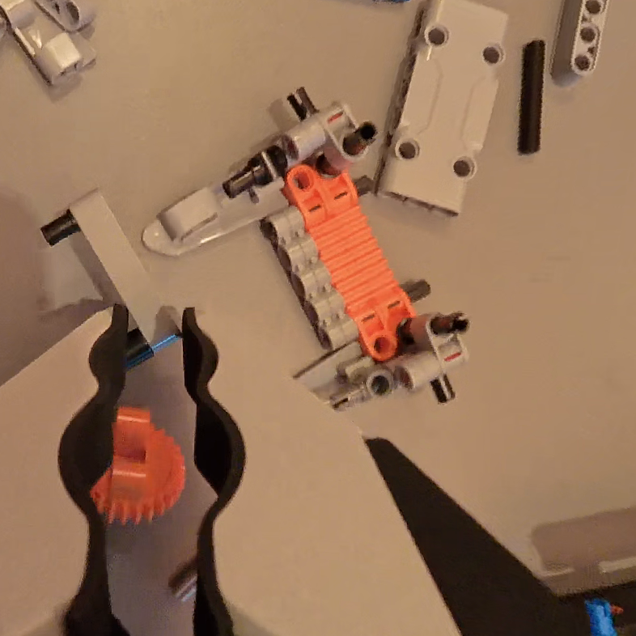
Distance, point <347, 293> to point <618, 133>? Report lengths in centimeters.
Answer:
That's roughly 9.7cm.
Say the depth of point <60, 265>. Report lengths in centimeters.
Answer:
It's 16.2cm away.
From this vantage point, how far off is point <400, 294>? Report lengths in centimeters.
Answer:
Approximately 18.6cm.
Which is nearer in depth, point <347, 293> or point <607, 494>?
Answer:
That would be point <347, 293>.
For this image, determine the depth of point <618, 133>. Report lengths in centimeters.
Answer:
About 22.2cm.
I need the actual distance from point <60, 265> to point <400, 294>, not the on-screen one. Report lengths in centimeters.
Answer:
Estimated: 9.1cm.
